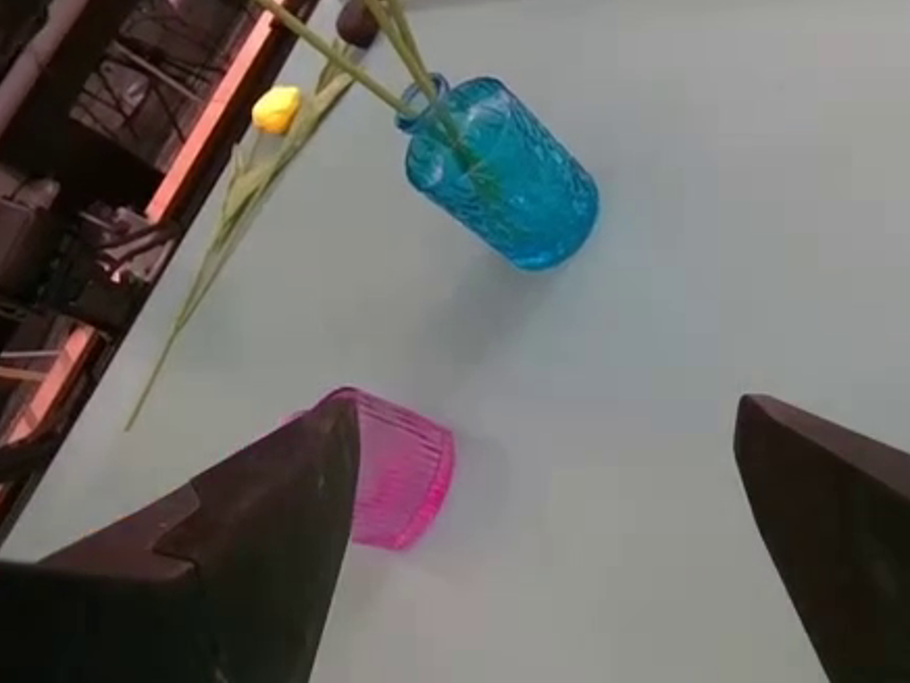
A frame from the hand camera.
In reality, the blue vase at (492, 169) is 0.06 m wide.
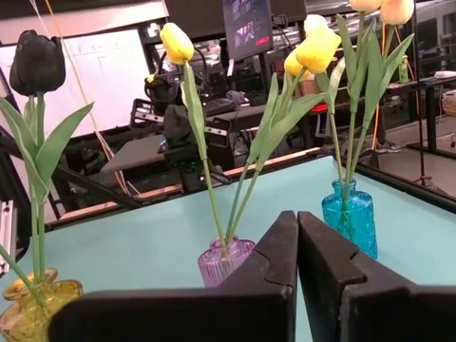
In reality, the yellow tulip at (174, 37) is 0.03 m wide.
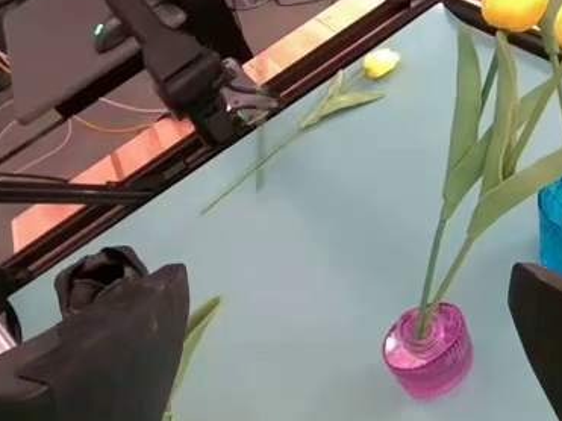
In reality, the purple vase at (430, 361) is 0.06 m wide.
